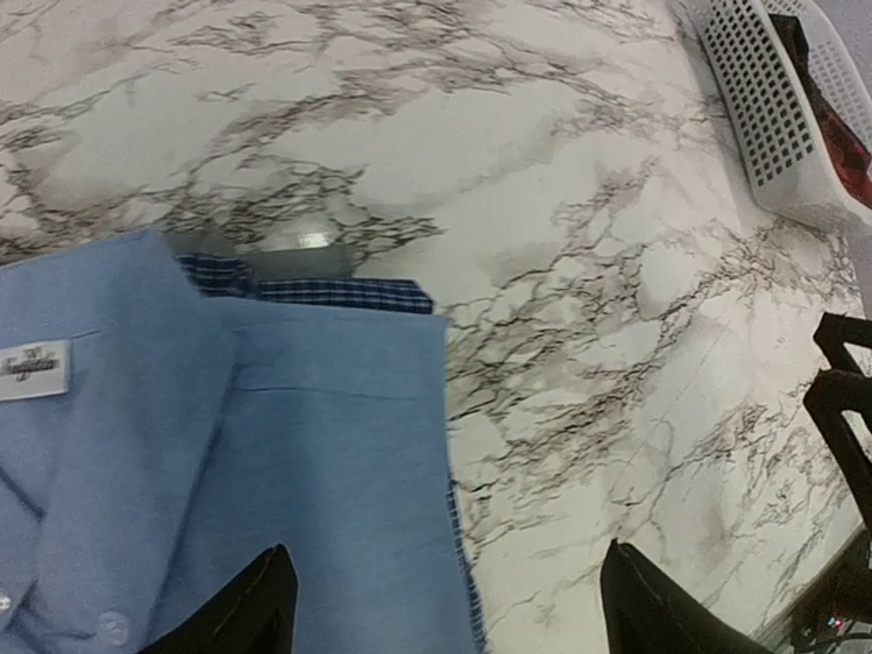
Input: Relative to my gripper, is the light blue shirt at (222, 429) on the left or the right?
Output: From what I can see, left.
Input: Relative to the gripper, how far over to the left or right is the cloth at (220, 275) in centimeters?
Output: From here, 8.5 centimetres left.
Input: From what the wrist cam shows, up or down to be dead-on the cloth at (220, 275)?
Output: Shift up, then it points at the cloth at (220, 275).
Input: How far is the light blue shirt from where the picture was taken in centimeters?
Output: Looks like 12.9 centimetres.
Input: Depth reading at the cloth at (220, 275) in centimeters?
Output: It's roughly 15.7 centimetres from the lens.
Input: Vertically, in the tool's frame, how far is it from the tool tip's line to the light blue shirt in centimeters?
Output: The light blue shirt is 0.7 centimetres up.
